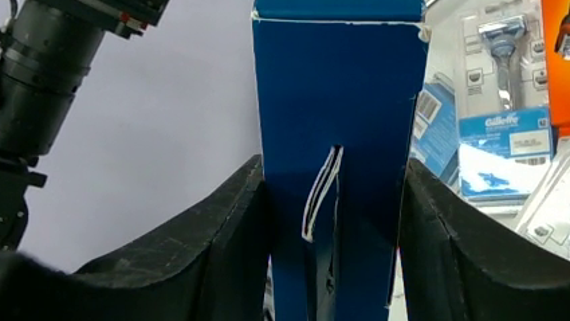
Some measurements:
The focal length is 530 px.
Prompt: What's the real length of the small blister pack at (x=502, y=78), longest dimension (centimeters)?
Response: Approximately 19.5 centimetres.

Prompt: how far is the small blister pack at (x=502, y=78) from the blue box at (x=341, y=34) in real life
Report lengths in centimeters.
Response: It's about 39.6 centimetres.

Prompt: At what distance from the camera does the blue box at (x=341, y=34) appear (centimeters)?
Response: Roughly 9.7 centimetres.

